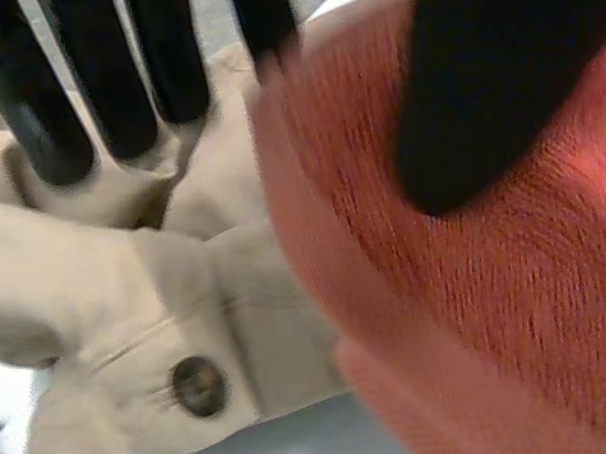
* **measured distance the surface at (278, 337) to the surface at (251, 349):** 0.9 centimeters.
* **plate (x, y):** Not visible.
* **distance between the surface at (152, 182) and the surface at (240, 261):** 9.9 centimeters.
